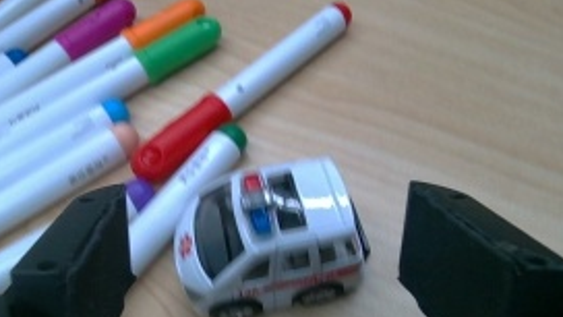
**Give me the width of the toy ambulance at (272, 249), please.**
about 5.9 centimetres

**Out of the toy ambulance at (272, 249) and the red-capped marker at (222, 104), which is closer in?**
the toy ambulance

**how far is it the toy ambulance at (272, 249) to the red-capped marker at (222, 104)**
about 8.2 centimetres

